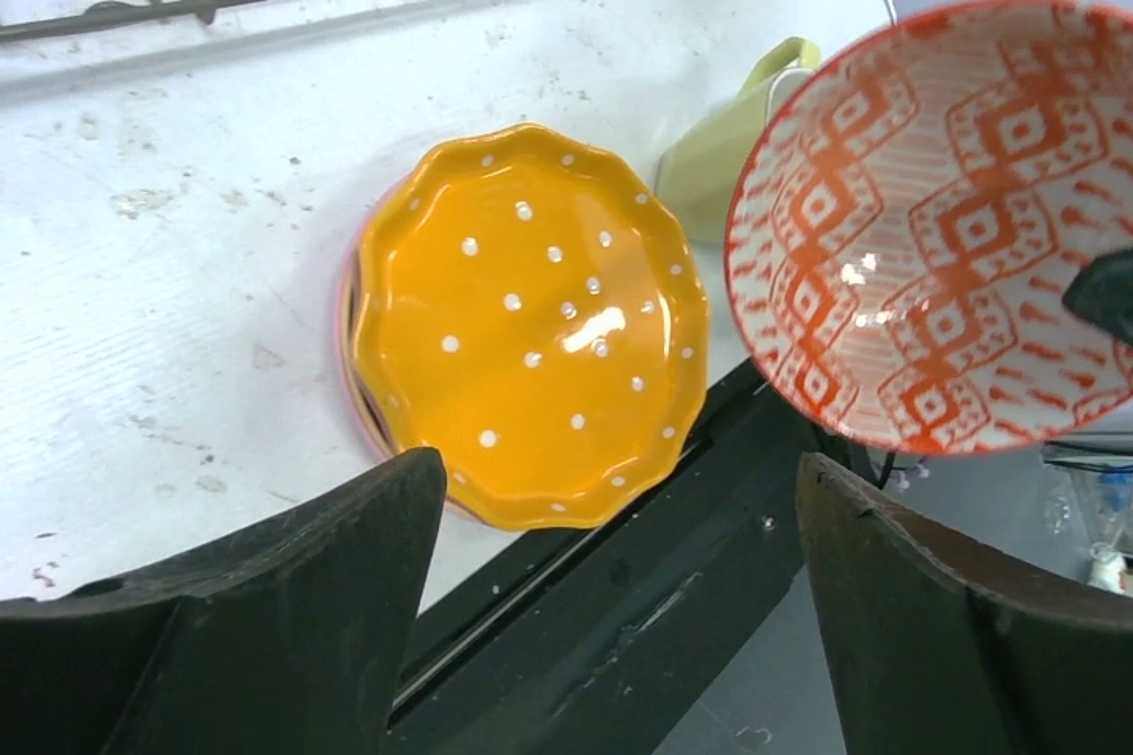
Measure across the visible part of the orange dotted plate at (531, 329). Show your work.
Physical size ≈ 19.1 cm
Edges: (388, 202), (678, 450)
Apparent size = √((678 - 388)² + (450 - 202)²) = 382 px
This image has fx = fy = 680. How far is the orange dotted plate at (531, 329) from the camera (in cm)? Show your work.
Depth = focal length · physical size / apparent size = 680 · 19.1 / 382 = 34.0 cm
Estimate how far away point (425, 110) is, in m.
0.361
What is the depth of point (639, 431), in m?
0.376
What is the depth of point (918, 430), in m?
0.196
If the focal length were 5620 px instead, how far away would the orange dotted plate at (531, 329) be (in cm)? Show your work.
Depth = focal length · physical size / apparent size = 5620 · 19.1 / 382 = 281.0 cm
